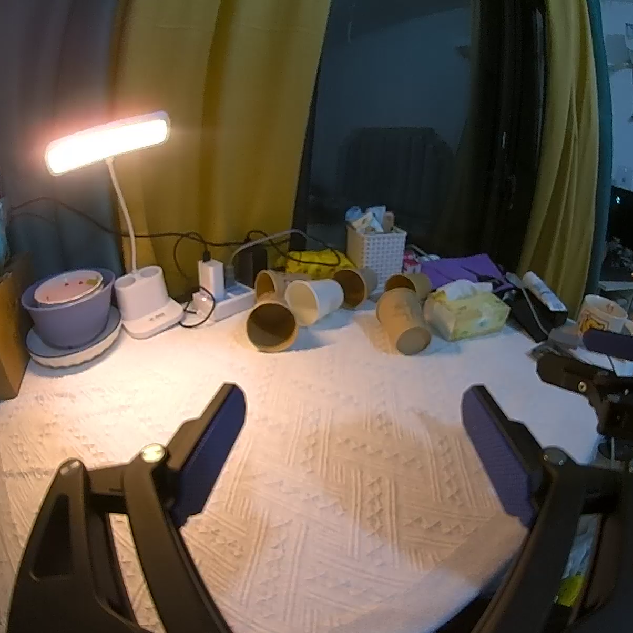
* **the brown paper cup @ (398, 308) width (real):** 57 mm
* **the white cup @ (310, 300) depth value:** 474 mm
